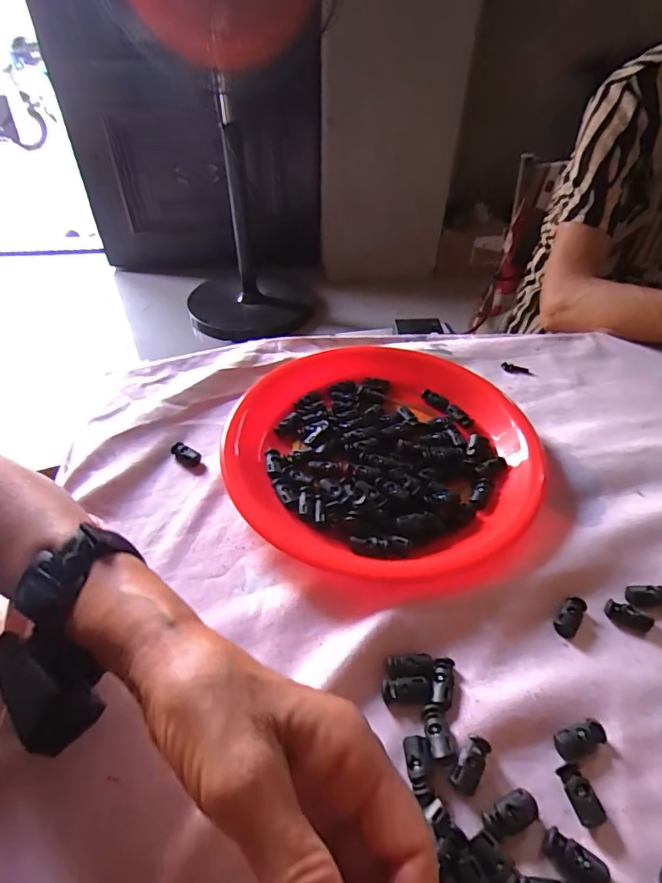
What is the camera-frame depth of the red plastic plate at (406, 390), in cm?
41.1
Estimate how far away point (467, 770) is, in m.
0.25
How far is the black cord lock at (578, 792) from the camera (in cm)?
24.6
